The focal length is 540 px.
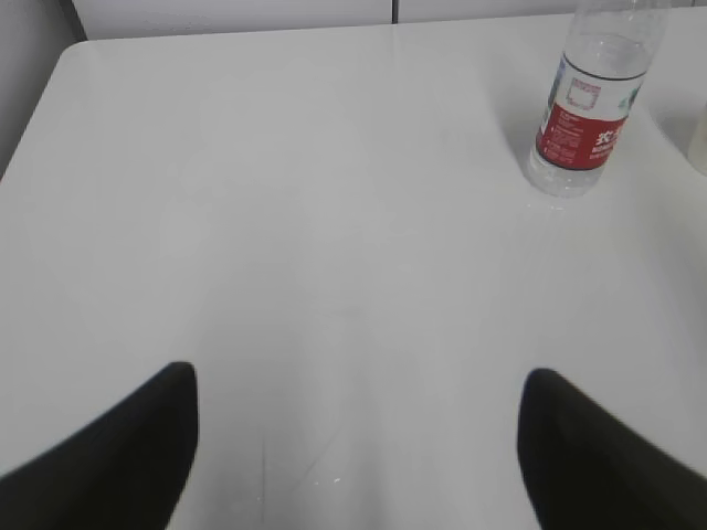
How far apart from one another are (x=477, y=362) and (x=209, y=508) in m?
0.19

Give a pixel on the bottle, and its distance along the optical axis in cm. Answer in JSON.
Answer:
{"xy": [588, 116], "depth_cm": 39.4}

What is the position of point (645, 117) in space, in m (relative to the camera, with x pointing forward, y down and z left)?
(0.527, -0.125, -0.281)

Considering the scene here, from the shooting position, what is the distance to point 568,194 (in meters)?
0.45

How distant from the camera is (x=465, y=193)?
1.531 feet

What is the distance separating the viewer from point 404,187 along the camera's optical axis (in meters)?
0.47

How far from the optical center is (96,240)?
44.0cm

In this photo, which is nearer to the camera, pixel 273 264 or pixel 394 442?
pixel 394 442

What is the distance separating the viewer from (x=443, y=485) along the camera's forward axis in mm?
313

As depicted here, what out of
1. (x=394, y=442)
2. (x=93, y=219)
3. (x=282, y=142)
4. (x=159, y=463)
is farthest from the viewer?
(x=282, y=142)

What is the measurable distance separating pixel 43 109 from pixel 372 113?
1.095 ft

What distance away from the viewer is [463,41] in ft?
2.04

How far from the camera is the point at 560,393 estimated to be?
0.10 m

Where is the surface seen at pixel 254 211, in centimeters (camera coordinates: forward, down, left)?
(45.8, -3.0, 8.3)

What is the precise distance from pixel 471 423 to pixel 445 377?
0.109 ft

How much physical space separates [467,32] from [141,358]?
50.2 centimetres

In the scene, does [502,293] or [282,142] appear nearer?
[502,293]

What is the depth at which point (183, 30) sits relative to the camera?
68.9 centimetres
